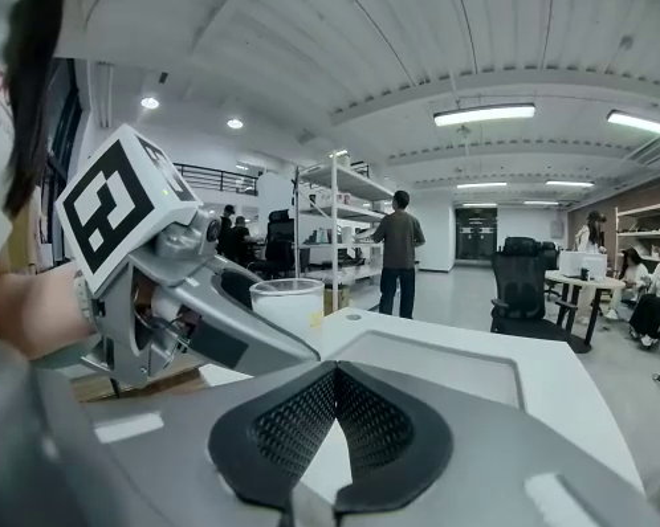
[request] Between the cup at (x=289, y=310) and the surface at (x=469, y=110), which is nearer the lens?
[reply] The cup at (x=289, y=310) is nearer.
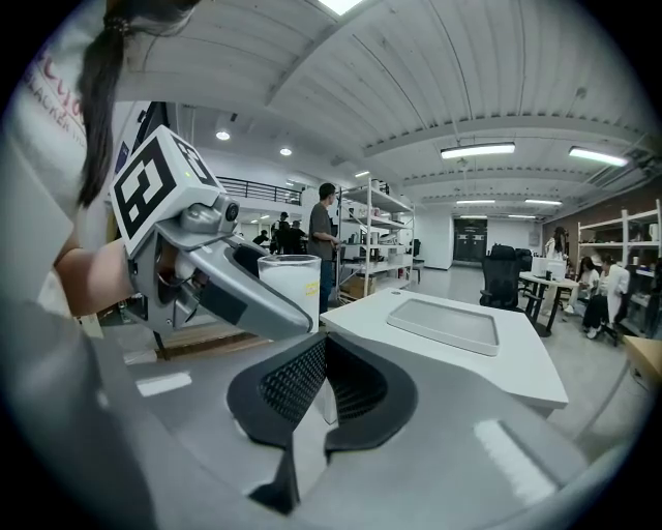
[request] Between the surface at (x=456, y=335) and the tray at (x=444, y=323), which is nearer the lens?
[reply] The surface at (x=456, y=335) is nearer.
